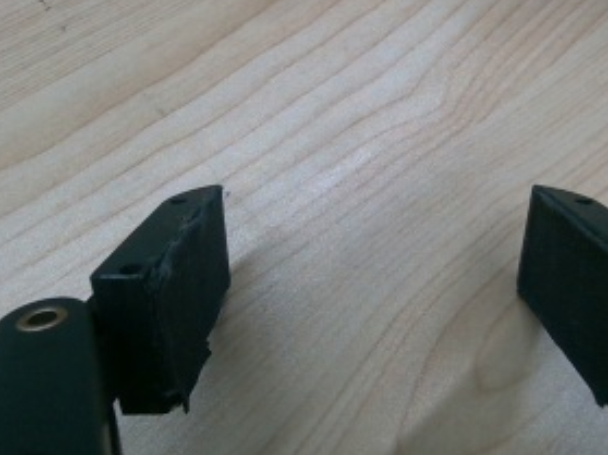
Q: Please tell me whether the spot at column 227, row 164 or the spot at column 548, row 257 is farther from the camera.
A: It's the spot at column 227, row 164.
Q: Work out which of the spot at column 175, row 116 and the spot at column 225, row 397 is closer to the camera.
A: That's the spot at column 225, row 397.
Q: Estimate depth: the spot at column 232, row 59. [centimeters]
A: It's 13.6 cm away.
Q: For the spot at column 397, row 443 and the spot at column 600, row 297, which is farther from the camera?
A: It would be the spot at column 397, row 443.
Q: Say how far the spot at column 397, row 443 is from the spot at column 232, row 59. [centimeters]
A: roughly 10.7 cm
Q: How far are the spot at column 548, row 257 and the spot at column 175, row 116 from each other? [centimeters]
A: 9.6 cm
